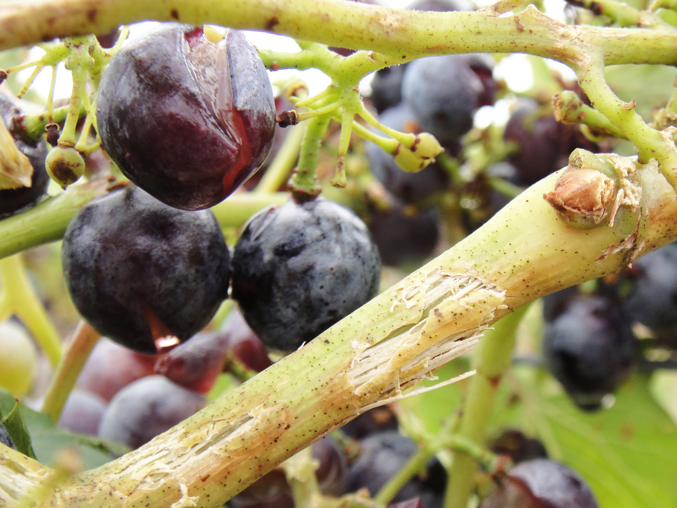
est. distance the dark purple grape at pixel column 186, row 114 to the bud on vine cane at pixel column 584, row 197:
4 cm
